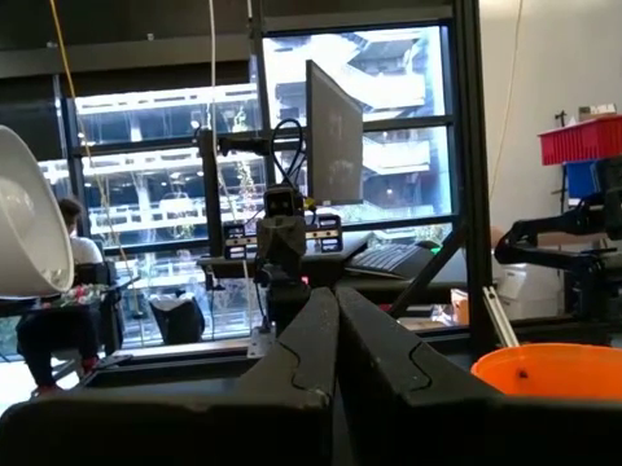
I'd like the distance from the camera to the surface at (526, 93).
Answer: 127.0 inches
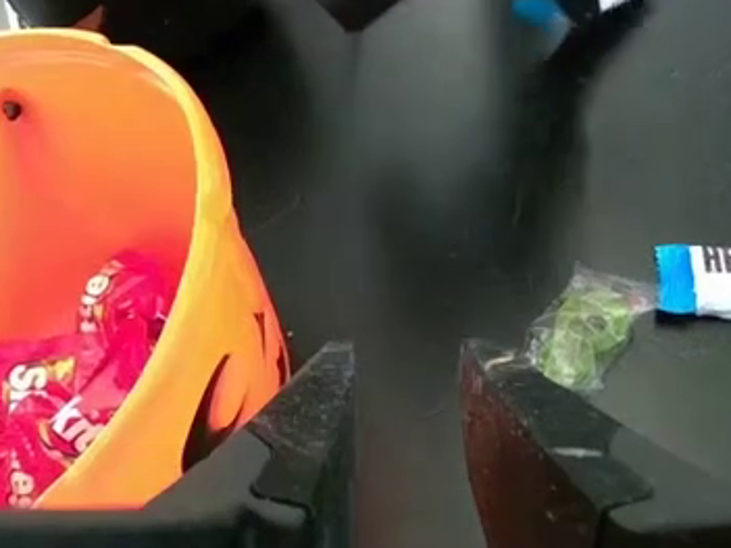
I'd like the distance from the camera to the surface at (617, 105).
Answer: 12.8 inches
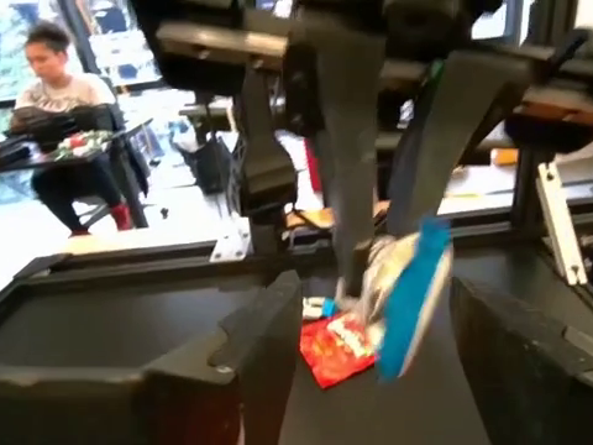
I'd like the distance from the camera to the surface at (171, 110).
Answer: 123.9 inches
